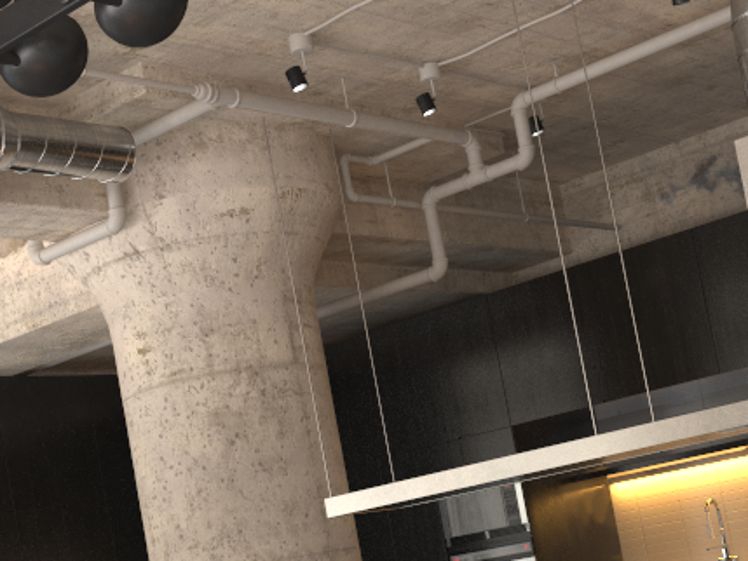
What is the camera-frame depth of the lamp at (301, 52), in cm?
681.3
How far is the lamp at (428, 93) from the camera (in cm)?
752.0
